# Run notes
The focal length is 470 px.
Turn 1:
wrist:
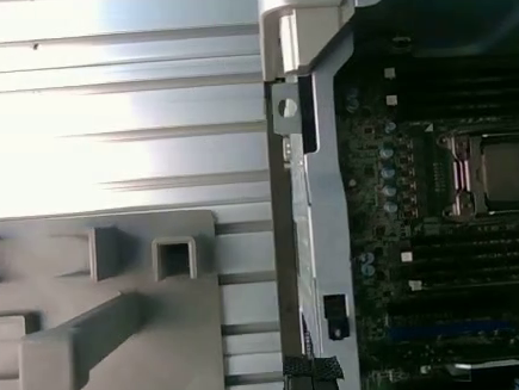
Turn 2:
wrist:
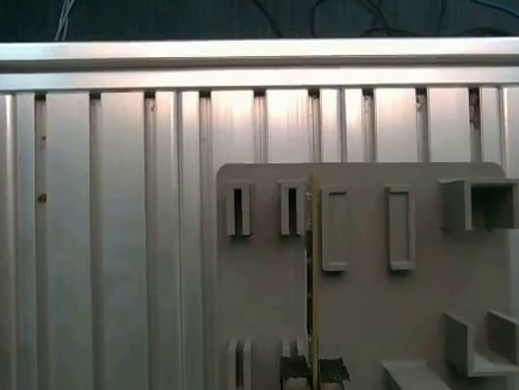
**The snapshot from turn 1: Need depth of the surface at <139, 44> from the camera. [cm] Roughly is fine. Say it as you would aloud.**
Thirty-eight centimetres.

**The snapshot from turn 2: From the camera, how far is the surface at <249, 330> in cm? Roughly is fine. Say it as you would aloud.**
Thirty-three centimetres.

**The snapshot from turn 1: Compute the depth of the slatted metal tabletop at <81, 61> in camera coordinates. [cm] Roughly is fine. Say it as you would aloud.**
Thirty-eight centimetres.

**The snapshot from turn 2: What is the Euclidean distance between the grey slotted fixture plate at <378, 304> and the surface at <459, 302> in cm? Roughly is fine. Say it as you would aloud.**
Six centimetres.

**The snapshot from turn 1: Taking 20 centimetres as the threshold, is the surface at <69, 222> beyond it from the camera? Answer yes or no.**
Yes.

